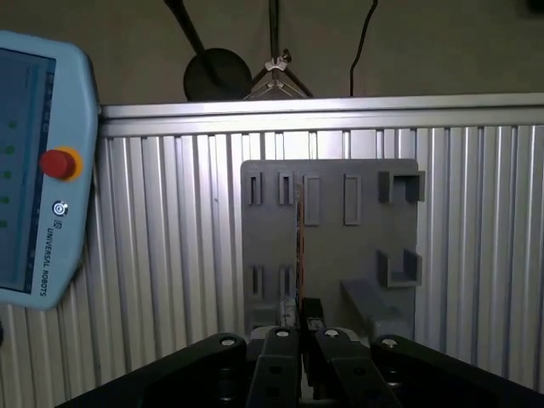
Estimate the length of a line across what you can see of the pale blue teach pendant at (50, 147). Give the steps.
Physical size ≈ 29.0 cm
Edge pixels: (50, 40), (50, 308)
Size in pixels = 308 - 40 = 268 px
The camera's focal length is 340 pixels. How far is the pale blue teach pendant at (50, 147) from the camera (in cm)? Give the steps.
Depth = focal length × physical size / size in pixels = 340 × 29.0 / 268 = 36.8 cm
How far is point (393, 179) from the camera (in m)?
0.388
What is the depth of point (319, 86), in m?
1.229
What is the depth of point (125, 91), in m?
1.261
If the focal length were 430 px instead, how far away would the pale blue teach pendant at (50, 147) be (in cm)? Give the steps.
Depth = focal length × physical size / size in pixels = 430 × 29.0 / 268 = 46.5 cm
